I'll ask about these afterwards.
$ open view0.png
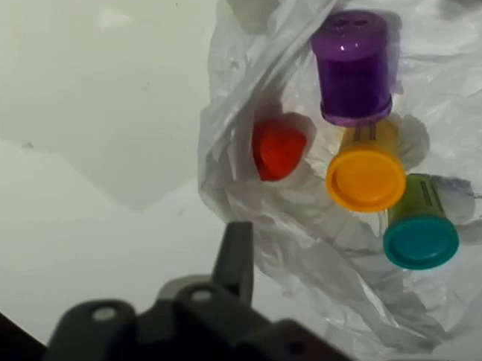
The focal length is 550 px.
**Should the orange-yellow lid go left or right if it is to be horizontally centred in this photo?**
left

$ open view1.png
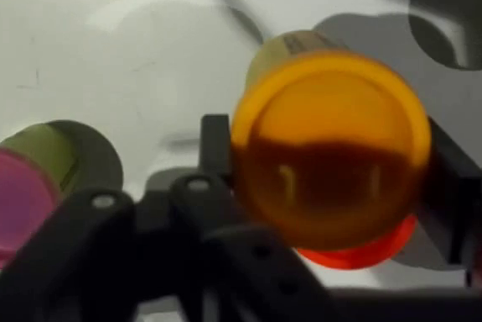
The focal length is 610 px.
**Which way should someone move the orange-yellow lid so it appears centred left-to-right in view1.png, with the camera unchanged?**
left

